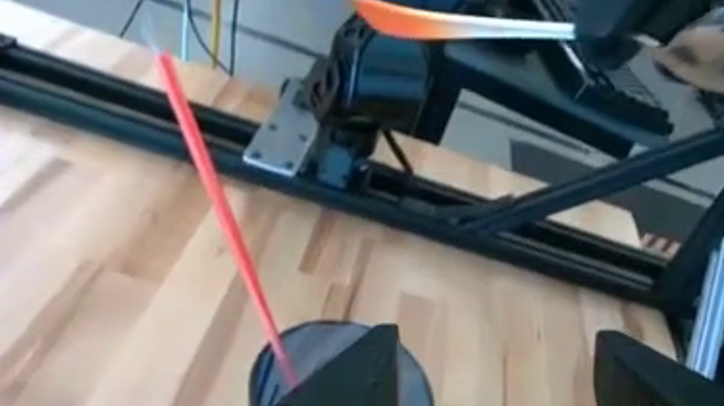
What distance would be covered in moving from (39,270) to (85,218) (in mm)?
62

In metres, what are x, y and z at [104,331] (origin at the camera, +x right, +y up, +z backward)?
(-0.167, -0.085, -0.430)

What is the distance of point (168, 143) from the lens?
23.28 inches

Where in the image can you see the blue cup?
[318, 345]

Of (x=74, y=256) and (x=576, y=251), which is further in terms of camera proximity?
(x=576, y=251)

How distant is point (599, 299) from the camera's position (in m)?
0.59

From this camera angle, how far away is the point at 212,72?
0.73 metres

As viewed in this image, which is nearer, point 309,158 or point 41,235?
point 41,235

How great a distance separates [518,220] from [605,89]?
1.044 feet

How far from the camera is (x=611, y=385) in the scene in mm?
90

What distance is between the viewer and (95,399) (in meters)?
0.39

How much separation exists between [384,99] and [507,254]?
0.644ft

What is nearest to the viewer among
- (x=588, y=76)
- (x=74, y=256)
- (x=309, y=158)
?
(x=74, y=256)

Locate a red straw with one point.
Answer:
(222, 210)

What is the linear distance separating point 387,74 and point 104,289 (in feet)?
0.87

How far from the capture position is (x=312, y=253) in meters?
0.54

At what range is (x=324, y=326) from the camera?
0.32 meters

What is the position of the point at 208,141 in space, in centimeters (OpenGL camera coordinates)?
(-13.8, 5.6, -60.3)

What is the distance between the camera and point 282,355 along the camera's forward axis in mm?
305
